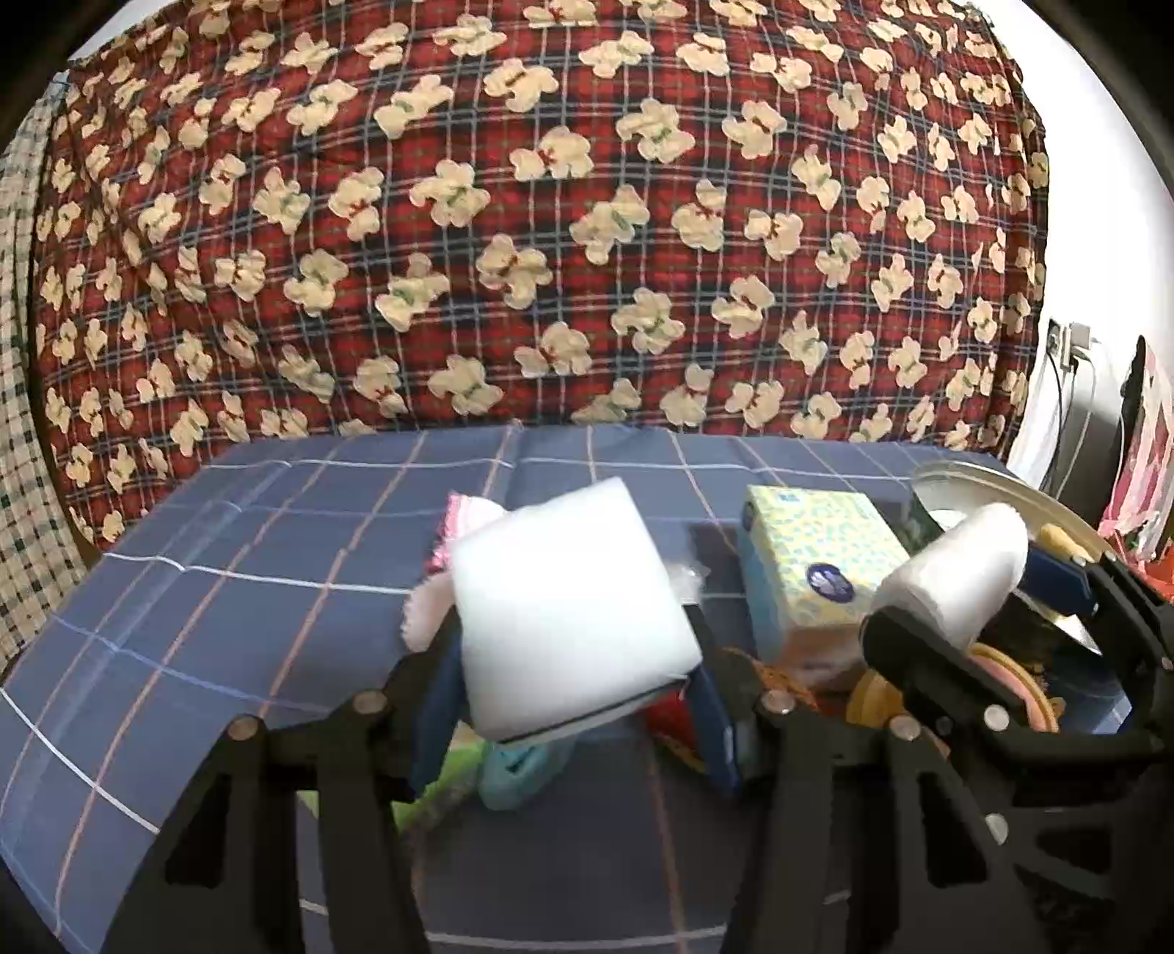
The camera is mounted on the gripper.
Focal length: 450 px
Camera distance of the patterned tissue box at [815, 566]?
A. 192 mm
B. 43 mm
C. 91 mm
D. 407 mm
A
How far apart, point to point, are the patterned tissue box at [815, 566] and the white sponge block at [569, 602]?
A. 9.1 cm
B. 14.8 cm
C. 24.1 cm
B
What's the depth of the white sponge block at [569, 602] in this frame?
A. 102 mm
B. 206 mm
A
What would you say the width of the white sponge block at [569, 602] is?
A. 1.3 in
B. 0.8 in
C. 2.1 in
C
